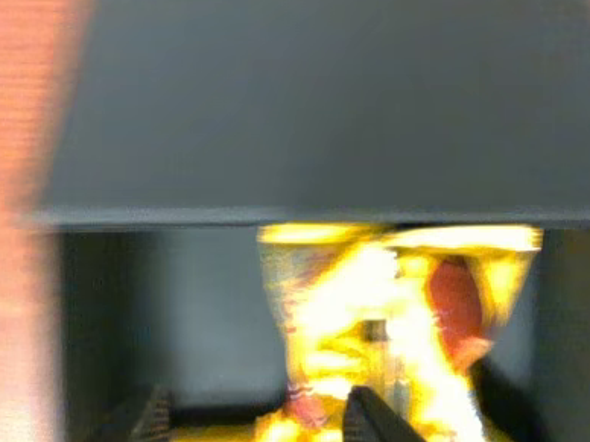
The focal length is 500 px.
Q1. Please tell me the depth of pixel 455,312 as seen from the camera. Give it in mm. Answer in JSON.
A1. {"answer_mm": 204}

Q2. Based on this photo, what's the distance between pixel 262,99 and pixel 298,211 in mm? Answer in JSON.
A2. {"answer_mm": 47}

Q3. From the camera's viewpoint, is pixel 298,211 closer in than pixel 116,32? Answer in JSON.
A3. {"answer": true}

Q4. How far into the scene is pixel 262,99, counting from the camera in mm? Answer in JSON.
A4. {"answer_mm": 175}

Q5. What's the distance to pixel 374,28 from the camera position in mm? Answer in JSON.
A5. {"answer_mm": 188}

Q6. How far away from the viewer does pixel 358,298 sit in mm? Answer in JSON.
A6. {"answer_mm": 207}

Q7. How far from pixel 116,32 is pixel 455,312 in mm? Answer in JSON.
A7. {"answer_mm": 176}

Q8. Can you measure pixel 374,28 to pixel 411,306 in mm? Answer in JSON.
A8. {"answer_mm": 111}

